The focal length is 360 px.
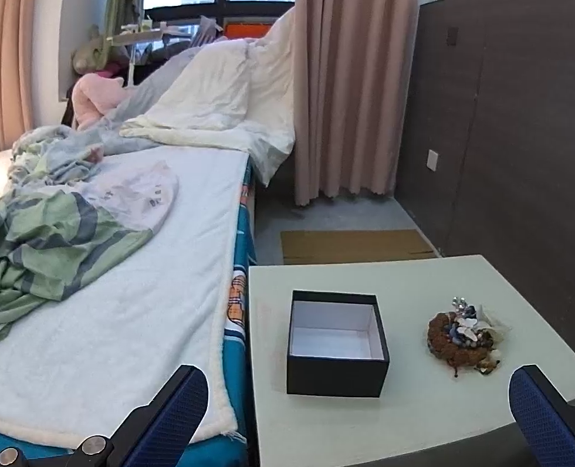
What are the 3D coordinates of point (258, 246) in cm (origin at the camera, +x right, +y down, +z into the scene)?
(-12.9, 5.7, 159.3)

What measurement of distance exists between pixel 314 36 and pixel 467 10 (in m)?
0.72

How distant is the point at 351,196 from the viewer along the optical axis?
6.978 ft

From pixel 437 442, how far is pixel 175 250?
52.6 centimetres

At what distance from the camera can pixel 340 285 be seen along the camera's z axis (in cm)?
55.3

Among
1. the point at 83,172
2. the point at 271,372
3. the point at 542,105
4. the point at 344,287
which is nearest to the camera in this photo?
the point at 271,372

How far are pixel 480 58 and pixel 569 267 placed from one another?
0.88 meters

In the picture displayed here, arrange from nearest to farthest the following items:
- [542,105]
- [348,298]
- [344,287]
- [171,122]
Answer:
[348,298], [344,287], [542,105], [171,122]

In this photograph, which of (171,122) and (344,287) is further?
(171,122)

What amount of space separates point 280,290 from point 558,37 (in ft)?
3.36

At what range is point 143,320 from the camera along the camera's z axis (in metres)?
0.47

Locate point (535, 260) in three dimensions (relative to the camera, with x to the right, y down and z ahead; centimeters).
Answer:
(73.1, 7.2, 88.9)

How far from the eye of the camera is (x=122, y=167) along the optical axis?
1133 millimetres

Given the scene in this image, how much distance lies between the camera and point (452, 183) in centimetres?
142.0

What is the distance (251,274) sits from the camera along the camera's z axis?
1.897 feet

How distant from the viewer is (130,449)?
0.07 m

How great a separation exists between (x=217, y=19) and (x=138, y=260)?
2561mm

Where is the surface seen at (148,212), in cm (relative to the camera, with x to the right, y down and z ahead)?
(-30.9, -5.0, 75.9)

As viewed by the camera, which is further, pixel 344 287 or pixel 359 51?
pixel 359 51

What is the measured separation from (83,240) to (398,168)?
71.57 inches

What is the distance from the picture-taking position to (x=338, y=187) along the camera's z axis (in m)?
1.97

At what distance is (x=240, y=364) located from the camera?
41.5cm

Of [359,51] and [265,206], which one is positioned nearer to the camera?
[359,51]
